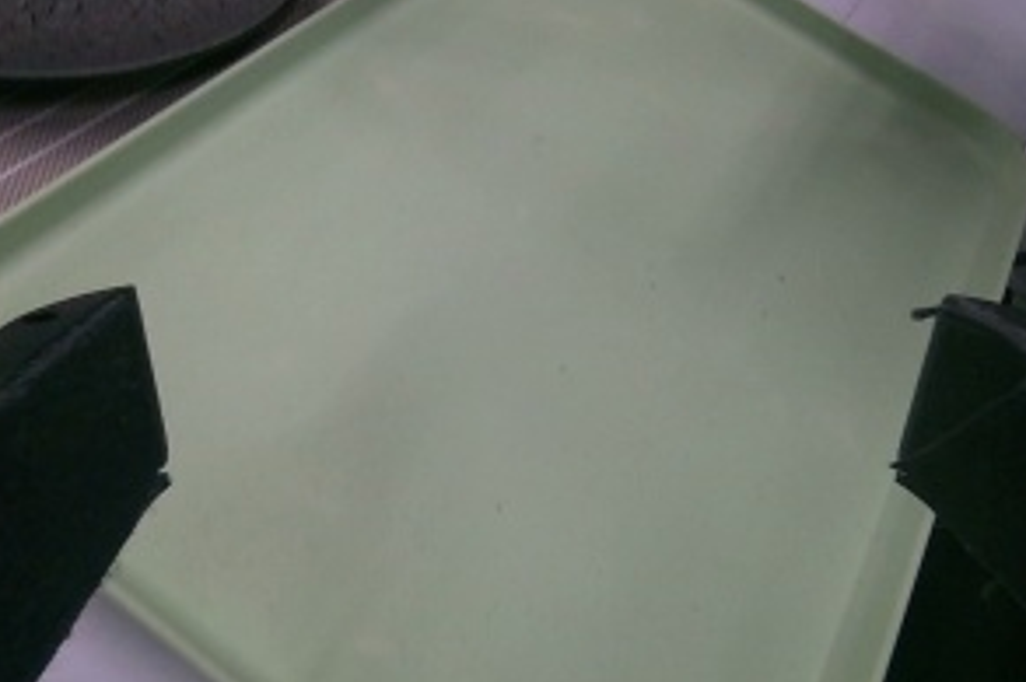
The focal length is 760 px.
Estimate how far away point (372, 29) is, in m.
0.294
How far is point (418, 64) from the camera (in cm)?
29.1
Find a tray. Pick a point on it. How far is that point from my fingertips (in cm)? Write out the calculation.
Where the fingertips would meet: at (513, 355), depth ≈ 10.8 cm
Tray: at (534, 239), depth ≈ 26.3 cm
Ahead = object depth - fingertip depth = 26.3 - 10.8 = 15.5 cm
Right of the fingertips ≈ 1.4 cm
Down from the fingertips ≈ -4.7 cm
Total distance = sqrt(ahead^2 + right^2 + down^2) = sqrt(15.5^2 + 1.4^2 + (-4.7)^2) = 16.3 cm
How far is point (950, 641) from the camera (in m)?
0.238
